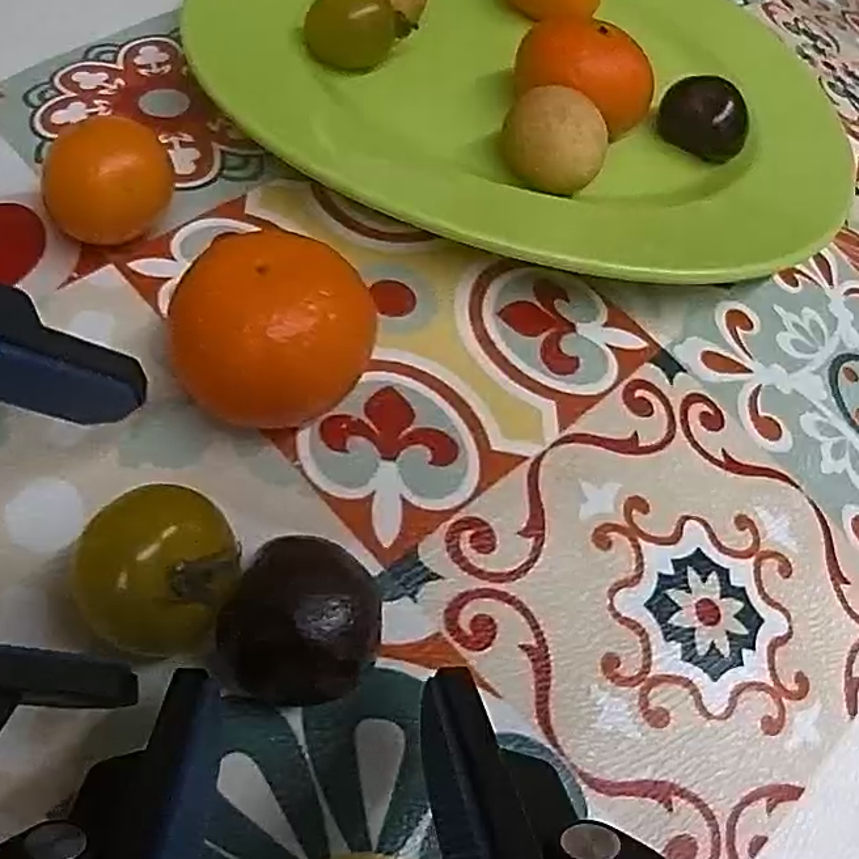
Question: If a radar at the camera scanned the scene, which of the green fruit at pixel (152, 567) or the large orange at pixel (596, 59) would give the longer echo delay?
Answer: the large orange

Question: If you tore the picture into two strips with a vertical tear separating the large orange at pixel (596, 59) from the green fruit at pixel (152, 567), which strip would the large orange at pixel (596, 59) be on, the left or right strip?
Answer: right

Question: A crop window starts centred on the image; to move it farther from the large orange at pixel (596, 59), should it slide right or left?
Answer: left

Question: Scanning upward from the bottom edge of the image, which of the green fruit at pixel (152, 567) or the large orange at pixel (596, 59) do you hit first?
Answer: the green fruit

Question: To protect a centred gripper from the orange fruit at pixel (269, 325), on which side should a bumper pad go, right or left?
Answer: left

